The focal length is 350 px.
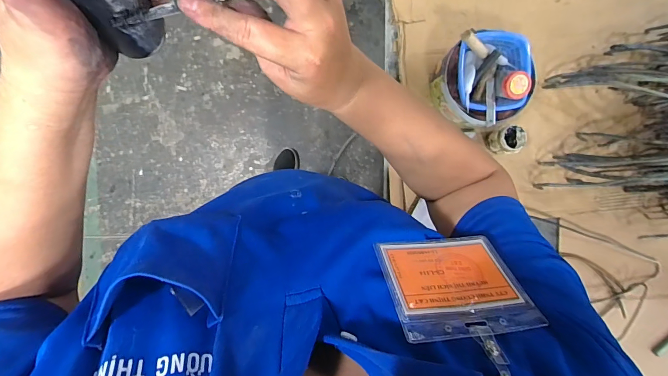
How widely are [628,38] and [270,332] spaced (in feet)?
3.309

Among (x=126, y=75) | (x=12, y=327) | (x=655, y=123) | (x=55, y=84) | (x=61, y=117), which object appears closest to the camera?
(x=55, y=84)

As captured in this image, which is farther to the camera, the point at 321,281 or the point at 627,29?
the point at 627,29

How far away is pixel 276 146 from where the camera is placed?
4.660 ft

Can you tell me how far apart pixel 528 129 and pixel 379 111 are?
0.626m

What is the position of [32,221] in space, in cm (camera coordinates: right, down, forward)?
(-22.0, 2.4, 25.5)

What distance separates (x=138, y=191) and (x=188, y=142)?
11.71 inches

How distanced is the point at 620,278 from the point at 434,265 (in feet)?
2.662

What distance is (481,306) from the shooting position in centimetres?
24.4

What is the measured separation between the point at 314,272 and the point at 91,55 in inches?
7.77

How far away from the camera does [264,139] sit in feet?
4.661

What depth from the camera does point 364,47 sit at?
1431 mm

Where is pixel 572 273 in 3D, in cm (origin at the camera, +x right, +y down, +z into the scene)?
(20.2, 7.2, 29.8)

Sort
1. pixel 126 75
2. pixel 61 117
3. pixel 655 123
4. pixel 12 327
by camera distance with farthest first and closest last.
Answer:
pixel 126 75 > pixel 655 123 > pixel 12 327 > pixel 61 117

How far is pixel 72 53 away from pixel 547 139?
0.868 m

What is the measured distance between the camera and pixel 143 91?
139.7 centimetres

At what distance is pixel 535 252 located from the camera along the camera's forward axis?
0.305 m

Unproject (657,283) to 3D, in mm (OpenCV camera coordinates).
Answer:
(804, 237, 873)

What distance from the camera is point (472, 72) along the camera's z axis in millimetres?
706

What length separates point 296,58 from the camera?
219 millimetres

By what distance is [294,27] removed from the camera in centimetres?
22.1

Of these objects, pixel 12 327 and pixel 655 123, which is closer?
pixel 12 327

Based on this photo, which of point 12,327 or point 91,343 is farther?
point 12,327
